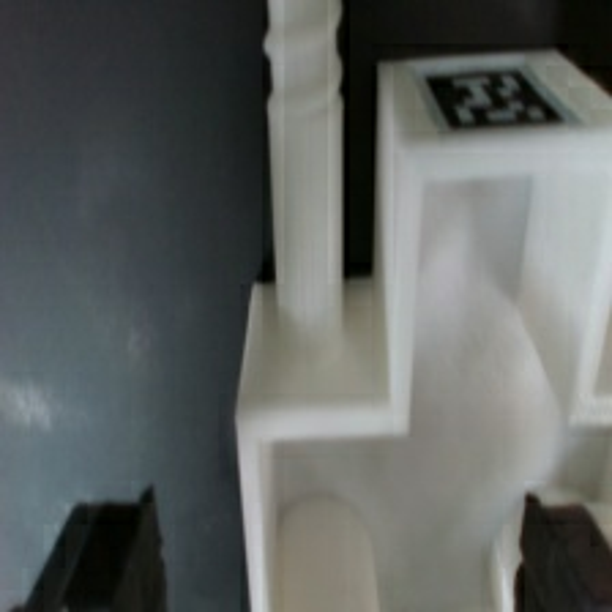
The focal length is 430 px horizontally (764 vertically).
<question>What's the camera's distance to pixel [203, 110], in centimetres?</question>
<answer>10.3</answer>
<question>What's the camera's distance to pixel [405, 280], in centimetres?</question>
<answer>8.0</answer>
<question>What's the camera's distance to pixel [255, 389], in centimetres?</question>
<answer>9.3</answer>
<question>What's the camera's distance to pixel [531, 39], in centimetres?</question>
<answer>9.9</answer>
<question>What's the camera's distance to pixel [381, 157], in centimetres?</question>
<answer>9.9</answer>
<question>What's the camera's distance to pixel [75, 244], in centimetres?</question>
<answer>11.3</answer>
